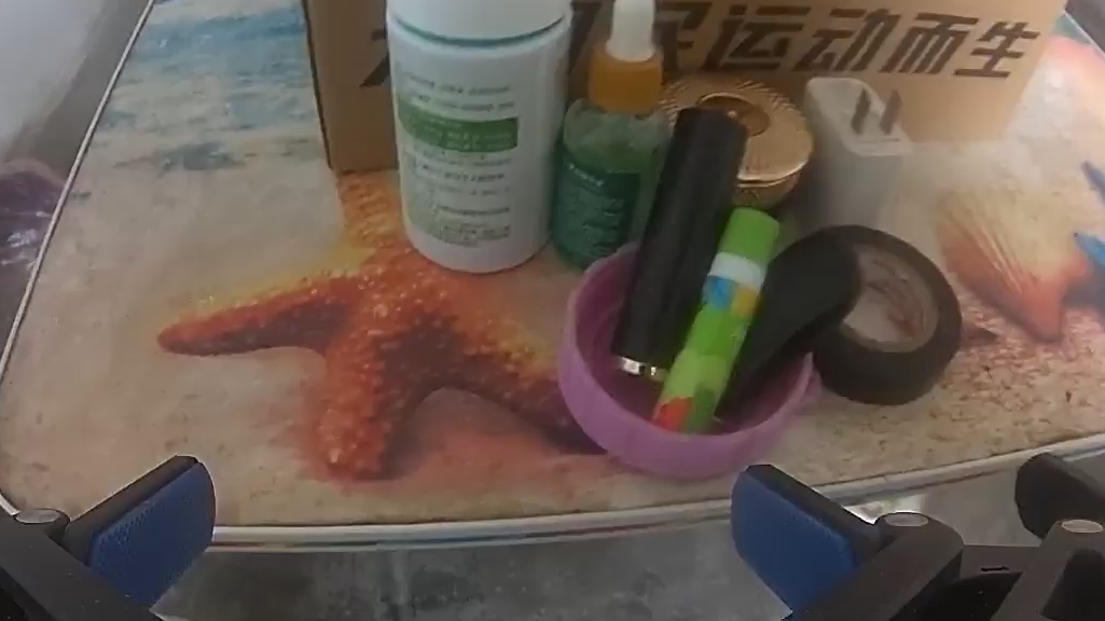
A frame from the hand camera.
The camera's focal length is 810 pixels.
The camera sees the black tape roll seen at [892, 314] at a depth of 0.242 m.
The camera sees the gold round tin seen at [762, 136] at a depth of 0.242 m.
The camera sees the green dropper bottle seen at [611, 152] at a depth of 0.224 m.
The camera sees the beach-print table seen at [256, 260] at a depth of 0.265 m.
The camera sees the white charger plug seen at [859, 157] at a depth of 0.235 m.
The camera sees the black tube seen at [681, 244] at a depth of 0.213 m.
